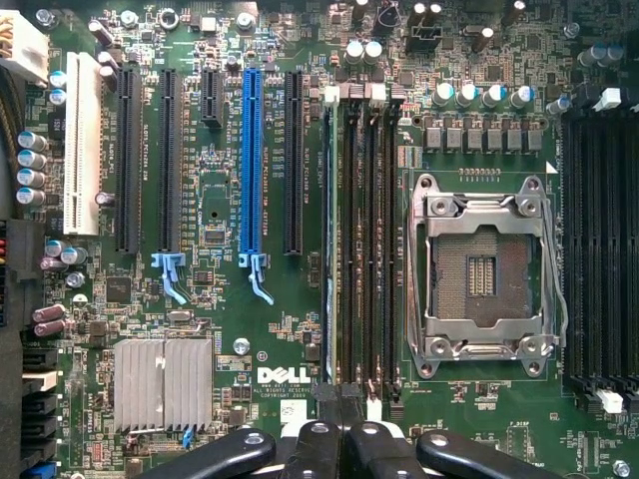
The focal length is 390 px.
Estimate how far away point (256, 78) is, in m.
0.19
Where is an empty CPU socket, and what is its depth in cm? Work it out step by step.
Position in the image: (483, 275)
Endpoints: (483, 196), (483, 358)
Size in pixels = 358 - 196 = 162 px
Physical size ≈ 8.2 cm
Depth = focal length * physical size / size in pixels = 390 * 8.2 / 162 = 19.7 cm
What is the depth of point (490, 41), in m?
0.21
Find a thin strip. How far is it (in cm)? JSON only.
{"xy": [327, 239], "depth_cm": 19.6}
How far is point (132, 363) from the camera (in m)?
0.19
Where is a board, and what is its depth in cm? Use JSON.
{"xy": [280, 376], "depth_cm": 19.9}
